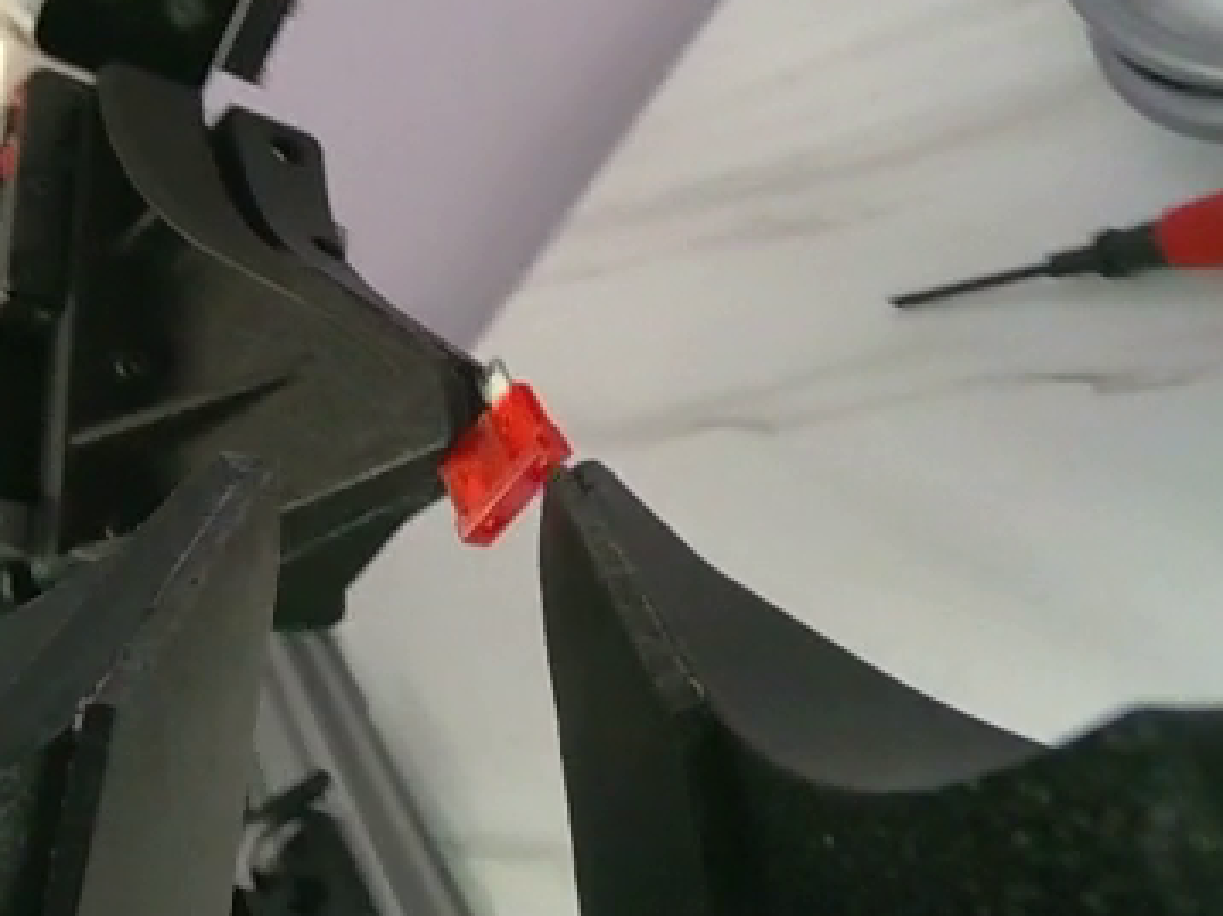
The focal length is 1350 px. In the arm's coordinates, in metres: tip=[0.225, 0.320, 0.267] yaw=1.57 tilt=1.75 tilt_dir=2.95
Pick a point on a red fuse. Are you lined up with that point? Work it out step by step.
Red fuse: pixel (497, 469)
Where the gripper would land if lowered vertically: below the image
Error right in the image ≈ 0.002 m
Error up in the image ≈ 0.016 m
Image right, in the arm's axes = (cos(yaw), sin(yaw)) = (cos(1.57), sin(1.57)) = (0.001, 1.000)
Image up, in the arm's axes = (-sin(yaw), cos(yaw)) = (-1.000, 0.001)
Move = error right × image right + error up × image up = 0.002 × (0.001, 1.000) + 0.016 × (-1.000, 0.001) = (-0.016, 0.002) m
New position = tip + move = (0.225, 0.320) + (-0.016, 0.002) = (0.209, 0.322) m
Length of the move = √((-0.016)² + 0.002²) = 0.016 m
Lined up (within 0.02 m)? 0.016 < 0.02, so yes
